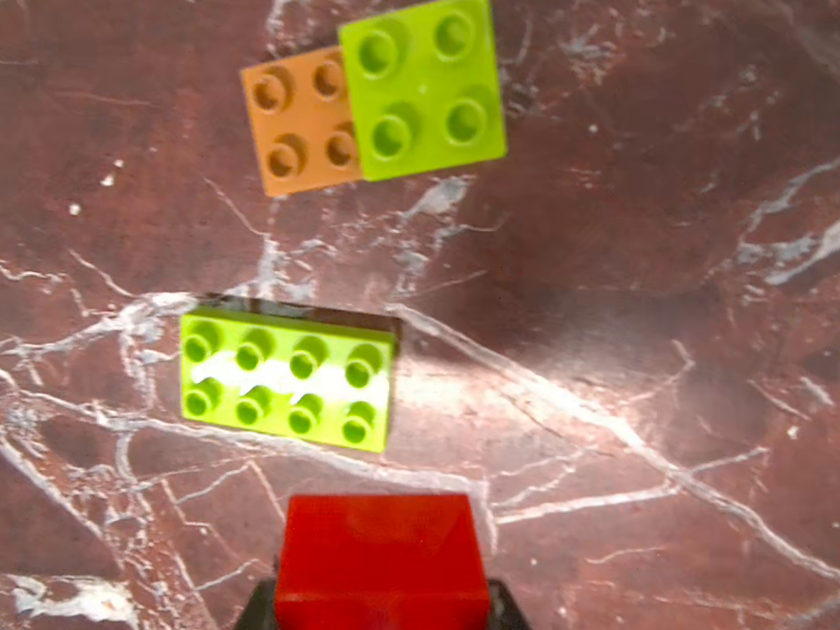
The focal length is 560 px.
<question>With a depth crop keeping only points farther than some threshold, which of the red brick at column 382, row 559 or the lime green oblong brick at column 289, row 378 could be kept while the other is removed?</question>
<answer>the lime green oblong brick</answer>
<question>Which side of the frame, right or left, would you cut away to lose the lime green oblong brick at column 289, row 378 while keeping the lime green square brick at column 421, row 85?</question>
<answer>left</answer>
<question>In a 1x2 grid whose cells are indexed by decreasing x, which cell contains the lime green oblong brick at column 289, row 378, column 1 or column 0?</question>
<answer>column 1</answer>
